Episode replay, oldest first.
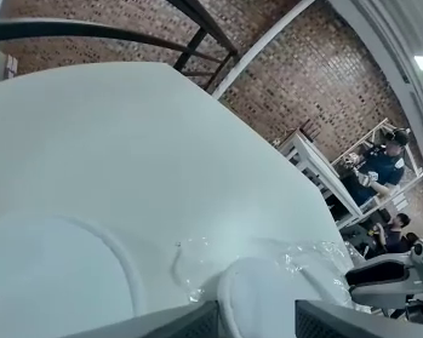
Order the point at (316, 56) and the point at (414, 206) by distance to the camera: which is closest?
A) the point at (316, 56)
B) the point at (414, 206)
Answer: A
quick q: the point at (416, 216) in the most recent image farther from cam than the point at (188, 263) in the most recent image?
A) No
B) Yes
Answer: B
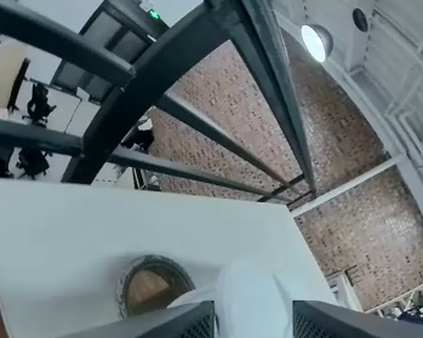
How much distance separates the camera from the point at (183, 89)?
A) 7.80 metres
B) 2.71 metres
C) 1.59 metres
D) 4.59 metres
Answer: D
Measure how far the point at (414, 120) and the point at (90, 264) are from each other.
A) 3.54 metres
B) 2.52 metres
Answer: A
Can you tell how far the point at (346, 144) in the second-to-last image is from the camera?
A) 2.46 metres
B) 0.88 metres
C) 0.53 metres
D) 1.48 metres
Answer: A
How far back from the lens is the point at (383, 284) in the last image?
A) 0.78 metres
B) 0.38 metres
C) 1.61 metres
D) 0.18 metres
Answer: C
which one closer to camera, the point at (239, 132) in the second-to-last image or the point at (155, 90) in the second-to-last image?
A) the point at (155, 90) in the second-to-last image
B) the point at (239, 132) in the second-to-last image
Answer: A
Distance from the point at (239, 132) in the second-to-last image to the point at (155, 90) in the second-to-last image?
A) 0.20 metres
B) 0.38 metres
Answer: A
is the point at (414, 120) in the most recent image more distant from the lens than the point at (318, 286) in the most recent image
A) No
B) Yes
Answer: B
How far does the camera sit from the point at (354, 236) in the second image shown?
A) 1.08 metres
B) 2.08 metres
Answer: B
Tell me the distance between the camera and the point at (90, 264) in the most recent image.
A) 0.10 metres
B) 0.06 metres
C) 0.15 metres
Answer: A
